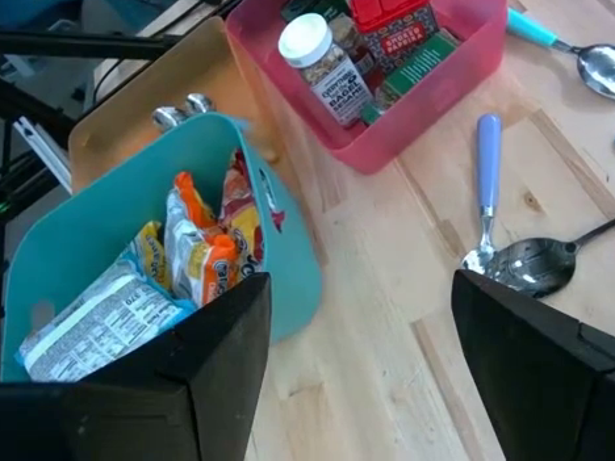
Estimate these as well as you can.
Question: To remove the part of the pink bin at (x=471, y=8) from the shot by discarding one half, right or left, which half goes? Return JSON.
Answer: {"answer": "right"}

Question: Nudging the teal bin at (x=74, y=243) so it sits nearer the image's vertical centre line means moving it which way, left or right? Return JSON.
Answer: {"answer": "right"}

